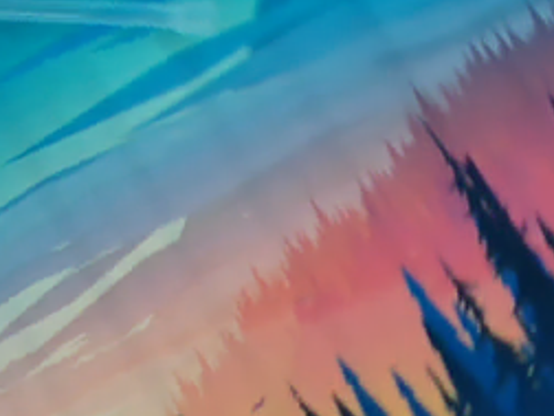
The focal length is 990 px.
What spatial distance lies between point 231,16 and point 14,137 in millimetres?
109

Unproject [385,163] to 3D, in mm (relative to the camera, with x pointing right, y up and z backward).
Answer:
(47, 19, -446)

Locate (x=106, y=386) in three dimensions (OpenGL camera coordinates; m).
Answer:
(-0.075, -0.079, -0.433)

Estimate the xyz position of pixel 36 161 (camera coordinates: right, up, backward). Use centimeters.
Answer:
(-10.5, 2.0, -42.7)

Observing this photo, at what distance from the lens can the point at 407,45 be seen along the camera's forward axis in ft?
1.463

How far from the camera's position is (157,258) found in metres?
0.435

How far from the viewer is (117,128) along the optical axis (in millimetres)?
432

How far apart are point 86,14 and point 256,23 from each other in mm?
74

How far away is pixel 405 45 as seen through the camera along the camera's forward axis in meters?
0.446

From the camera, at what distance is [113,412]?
434 millimetres

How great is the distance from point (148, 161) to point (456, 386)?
0.545 feet

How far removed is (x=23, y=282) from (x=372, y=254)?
154mm

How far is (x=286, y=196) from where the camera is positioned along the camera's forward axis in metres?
0.441

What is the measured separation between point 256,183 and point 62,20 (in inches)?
4.38

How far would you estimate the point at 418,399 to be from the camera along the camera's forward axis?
0.451 metres

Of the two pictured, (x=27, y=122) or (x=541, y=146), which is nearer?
(x=27, y=122)

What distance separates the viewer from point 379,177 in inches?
17.56

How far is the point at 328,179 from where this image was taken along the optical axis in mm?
443
